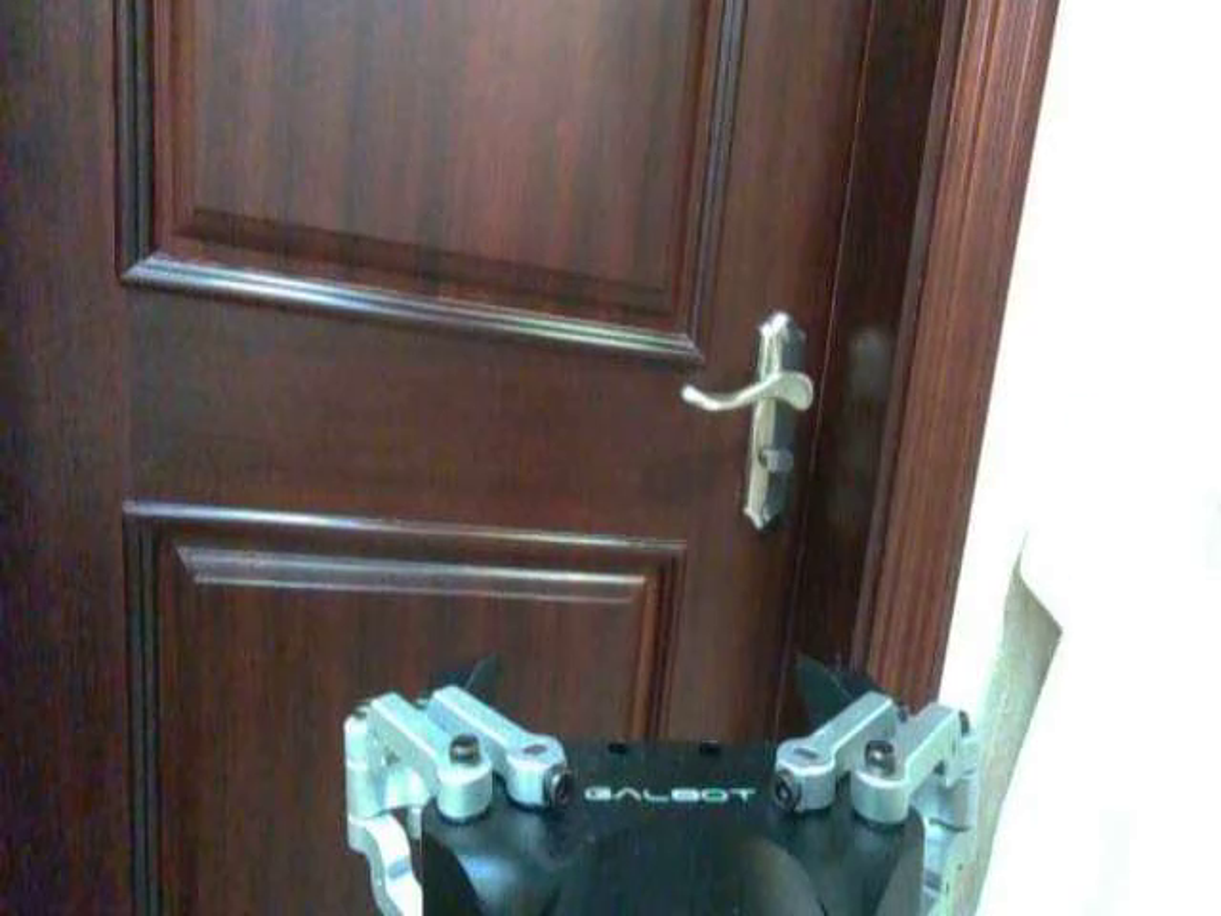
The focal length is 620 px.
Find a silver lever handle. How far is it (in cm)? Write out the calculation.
Location: (783, 386)
Edge pixels: (681, 392), (813, 389)
Apparent span = sqrt((813 - 681)^2 + (392 - 389)^2) = 132 px
Physical span ≈ 11.5 cm
Distance from the camera = focal length * physical span / apparent span = 620 * 11.5 / 132 = 54.0 cm
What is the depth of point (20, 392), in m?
0.449
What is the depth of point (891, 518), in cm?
50.0
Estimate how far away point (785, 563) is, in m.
0.604
